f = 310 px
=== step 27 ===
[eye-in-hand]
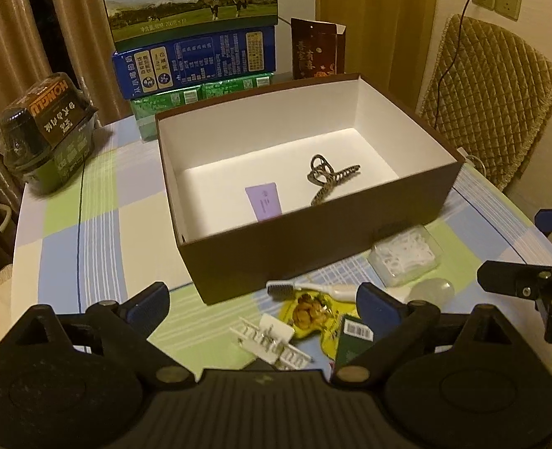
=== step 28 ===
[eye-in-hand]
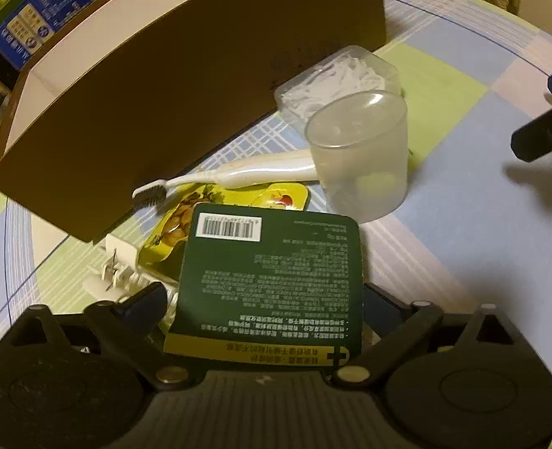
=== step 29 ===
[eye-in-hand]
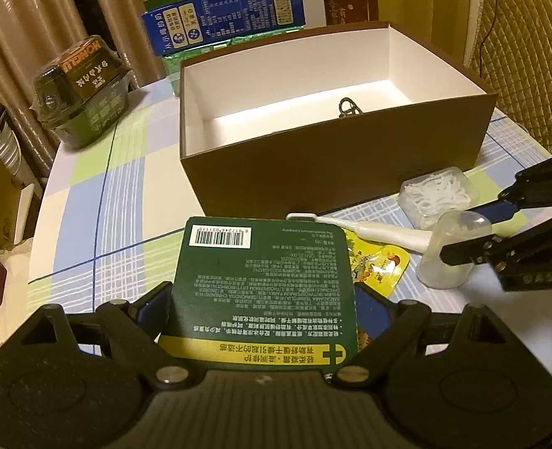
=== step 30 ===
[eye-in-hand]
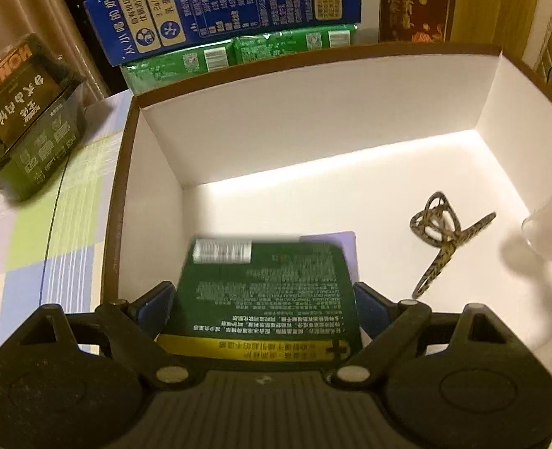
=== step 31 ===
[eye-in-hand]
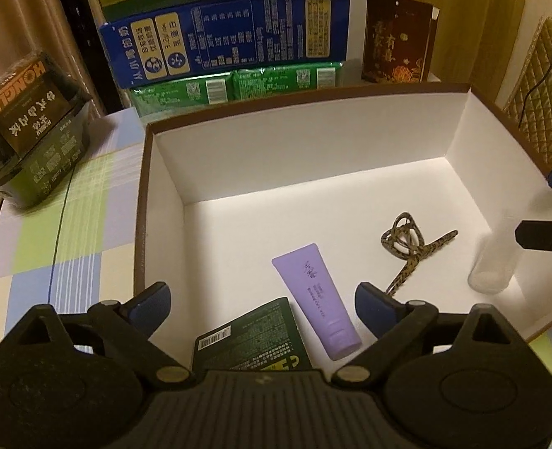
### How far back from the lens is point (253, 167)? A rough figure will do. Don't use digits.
thirty-one centimetres

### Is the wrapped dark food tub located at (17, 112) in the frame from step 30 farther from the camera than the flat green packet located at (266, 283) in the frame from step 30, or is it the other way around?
the wrapped dark food tub

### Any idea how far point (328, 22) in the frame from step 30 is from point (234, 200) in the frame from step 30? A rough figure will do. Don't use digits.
twenty-one centimetres

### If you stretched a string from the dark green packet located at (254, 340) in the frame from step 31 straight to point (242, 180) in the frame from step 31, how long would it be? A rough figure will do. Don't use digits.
seventeen centimetres

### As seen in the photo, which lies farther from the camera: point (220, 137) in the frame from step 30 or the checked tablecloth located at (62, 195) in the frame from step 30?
the checked tablecloth located at (62, 195) in the frame from step 30

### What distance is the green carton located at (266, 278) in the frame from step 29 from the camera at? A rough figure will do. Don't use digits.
fifteen centimetres

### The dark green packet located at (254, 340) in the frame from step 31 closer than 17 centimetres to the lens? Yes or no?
no

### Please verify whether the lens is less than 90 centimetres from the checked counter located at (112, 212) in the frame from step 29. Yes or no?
yes

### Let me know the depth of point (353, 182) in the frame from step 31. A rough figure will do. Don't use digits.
thirty-five centimetres

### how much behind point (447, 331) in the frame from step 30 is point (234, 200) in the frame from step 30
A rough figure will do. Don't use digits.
twenty centimetres

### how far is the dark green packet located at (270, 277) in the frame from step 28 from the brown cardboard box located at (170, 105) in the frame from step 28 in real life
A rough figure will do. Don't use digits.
fourteen centimetres

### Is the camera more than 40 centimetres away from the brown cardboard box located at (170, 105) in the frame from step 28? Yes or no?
no

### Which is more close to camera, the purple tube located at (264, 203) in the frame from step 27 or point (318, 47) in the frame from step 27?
the purple tube located at (264, 203) in the frame from step 27

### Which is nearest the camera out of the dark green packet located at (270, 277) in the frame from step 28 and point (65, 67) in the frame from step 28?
the dark green packet located at (270, 277) in the frame from step 28

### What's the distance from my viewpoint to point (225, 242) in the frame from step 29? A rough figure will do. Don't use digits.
sixteen centimetres

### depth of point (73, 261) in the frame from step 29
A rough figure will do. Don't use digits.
thirty-five centimetres

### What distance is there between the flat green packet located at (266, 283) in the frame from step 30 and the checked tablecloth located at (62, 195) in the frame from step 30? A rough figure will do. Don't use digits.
thirty-two centimetres

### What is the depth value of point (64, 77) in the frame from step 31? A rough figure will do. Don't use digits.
thirty-two centimetres

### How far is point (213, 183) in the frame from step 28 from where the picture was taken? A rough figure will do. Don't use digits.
twenty-one centimetres

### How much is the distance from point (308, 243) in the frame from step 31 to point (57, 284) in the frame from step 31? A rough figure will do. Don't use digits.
twenty-nine centimetres

